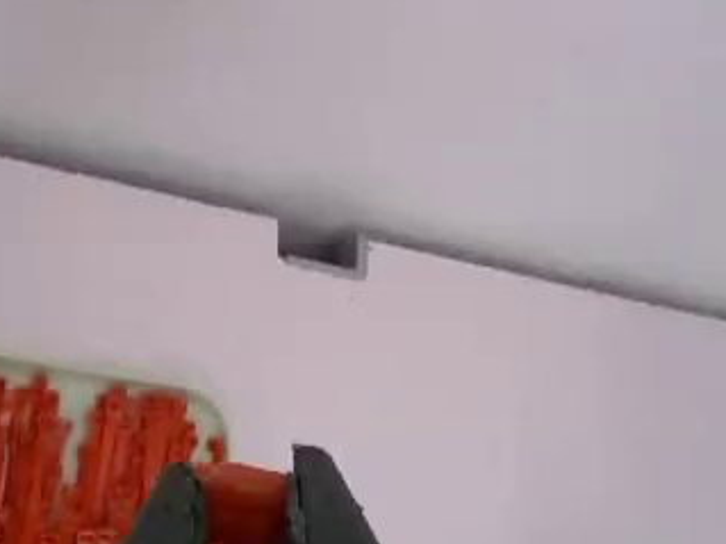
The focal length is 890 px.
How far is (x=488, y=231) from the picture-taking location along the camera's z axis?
2.163ft

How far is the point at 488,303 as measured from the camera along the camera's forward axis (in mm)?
660

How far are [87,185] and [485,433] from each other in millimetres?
307

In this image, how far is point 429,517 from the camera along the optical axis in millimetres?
572

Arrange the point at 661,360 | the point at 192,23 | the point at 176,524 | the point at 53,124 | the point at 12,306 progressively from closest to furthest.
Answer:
1. the point at 176,524
2. the point at 192,23
3. the point at 12,306
4. the point at 53,124
5. the point at 661,360

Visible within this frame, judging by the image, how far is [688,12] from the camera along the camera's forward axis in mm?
458

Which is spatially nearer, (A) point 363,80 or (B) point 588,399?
(A) point 363,80

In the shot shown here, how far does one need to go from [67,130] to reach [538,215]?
1.071 feet

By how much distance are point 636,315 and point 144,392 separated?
399mm

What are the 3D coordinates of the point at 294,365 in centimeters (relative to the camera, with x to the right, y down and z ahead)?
(-4.4, 5.8, 56.9)

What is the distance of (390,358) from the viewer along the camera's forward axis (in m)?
0.603

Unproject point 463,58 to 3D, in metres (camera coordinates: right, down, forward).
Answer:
(0.054, -0.117, 0.486)

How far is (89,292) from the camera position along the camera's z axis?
52.2cm

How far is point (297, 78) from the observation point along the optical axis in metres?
0.497

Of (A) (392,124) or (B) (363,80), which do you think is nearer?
(B) (363,80)

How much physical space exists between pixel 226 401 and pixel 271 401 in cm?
3.0

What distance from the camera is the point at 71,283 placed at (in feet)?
1.701

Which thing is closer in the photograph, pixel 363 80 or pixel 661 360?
pixel 363 80

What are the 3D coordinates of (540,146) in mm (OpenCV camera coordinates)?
(108, -78, 563)

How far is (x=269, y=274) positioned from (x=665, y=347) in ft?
1.068

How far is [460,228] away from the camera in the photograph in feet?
2.151

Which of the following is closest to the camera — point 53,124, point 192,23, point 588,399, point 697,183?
point 192,23

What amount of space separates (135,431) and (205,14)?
0.232m
